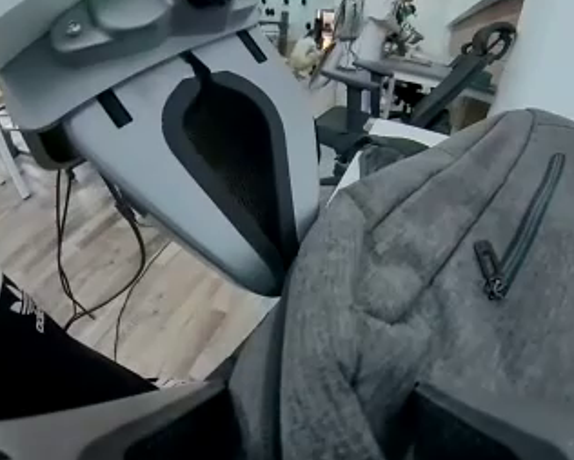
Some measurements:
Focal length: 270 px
- How far apart, point to point, are the surface at x=237, y=300 and the surface at x=324, y=230? No need to be exact.
- Around 1020 millimeters, point to point.
- Compute the depth of the surface at x=464, y=250 in camera coordinates. No need to be exact.
- That's 146 millimeters.
- the surface at x=358, y=104 further than 2000 millimeters from cam
(yes/no)
- no
- Estimate the real-world distance between the surface at x=464, y=250 and the surface at x=86, y=191. No need to be exact.
- Somewhere around 2247 millimeters.
- Tell me if the surface at x=502, y=168 is farther away than the surface at x=527, y=104. (yes/no)
- no
- What's the depth of the surface at x=237, y=300 in this frame? No need to be exact.
- It's about 1072 millimeters away.
- What's the 3D distance the surface at x=502, y=168 to the surface at x=527, y=104? No need to be exact.
- 829 millimeters or so.
